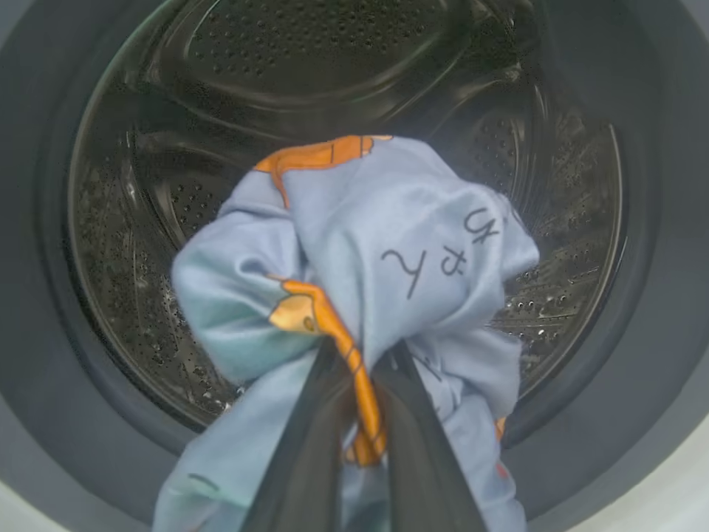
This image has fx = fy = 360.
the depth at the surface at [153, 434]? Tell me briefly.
Maybe 234 mm.
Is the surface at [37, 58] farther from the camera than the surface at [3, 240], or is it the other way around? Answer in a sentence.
It would be the surface at [3, 240].
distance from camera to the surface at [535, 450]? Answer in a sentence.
I'd say 204 mm.
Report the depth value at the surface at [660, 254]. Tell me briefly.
About 142 mm from the camera.
